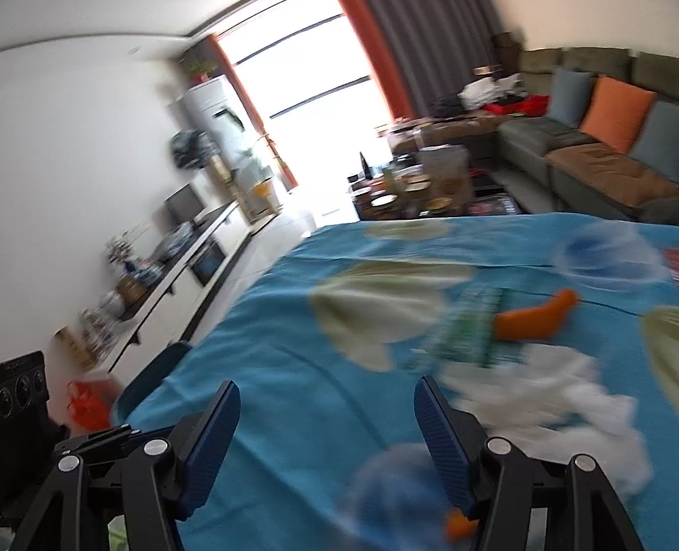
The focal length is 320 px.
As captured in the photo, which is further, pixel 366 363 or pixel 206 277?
pixel 206 277

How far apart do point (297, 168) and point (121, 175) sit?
7.689 feet

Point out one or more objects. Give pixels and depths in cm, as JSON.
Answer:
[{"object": "green printed packet", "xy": [472, 325], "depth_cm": 22.0}, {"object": "tissue", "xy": [547, 398], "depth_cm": 14.6}]

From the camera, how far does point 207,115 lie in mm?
2865

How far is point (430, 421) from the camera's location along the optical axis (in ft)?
0.308

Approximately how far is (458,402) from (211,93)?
11.982 ft

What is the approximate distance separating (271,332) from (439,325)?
16.3 centimetres

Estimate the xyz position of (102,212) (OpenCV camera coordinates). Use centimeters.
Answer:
(-166.5, -49.1, 178.9)

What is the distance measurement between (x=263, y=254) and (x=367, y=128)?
219.2 cm

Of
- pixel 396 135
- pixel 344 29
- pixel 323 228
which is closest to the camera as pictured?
pixel 323 228

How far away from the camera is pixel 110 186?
189.9cm

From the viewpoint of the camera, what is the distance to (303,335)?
286mm

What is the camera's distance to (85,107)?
1.682 meters

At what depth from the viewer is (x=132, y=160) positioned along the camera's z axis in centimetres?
214.2

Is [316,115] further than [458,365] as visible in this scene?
Yes

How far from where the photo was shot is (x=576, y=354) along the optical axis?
0.513ft

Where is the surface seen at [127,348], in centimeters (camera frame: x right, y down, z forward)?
(-115.4, 37.8, 143.6)

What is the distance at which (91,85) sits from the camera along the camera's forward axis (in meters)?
1.732
